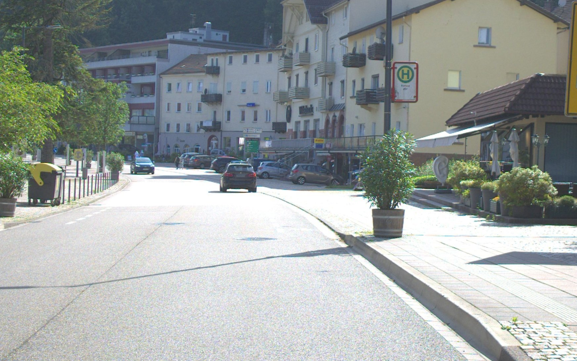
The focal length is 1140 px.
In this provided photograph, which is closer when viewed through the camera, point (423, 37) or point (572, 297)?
point (572, 297)

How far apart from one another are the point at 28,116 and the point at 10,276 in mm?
26047

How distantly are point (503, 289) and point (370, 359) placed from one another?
3928 mm

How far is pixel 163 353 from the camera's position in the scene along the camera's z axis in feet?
29.8

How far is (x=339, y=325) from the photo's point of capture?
10.8m

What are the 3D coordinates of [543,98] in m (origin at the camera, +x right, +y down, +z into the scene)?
(9.02, -2.88, 40.23)

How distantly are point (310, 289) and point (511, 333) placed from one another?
15.6 ft

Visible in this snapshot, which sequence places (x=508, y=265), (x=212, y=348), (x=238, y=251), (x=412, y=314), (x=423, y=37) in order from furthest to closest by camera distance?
(x=423, y=37) > (x=238, y=251) > (x=508, y=265) > (x=412, y=314) > (x=212, y=348)

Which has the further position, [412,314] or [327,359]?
[412,314]

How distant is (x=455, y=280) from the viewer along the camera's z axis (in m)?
13.2

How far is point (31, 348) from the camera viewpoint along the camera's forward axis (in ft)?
30.4

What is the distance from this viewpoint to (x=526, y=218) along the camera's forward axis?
92.1 feet

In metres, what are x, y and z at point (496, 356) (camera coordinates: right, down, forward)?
(1.64, 1.38, 8.99)

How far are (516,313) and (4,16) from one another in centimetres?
6640

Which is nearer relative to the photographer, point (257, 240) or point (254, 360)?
point (254, 360)

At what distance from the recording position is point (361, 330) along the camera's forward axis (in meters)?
10.3

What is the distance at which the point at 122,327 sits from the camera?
414 inches

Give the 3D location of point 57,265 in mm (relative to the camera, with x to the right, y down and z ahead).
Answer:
(-3402, 1243, 16725)

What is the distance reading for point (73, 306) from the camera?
39.7 feet

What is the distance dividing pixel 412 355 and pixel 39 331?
348cm

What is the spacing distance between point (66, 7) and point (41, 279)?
5687 centimetres

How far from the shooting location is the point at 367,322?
35.8ft

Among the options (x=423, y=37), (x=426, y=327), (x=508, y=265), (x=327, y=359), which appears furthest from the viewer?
(x=423, y=37)
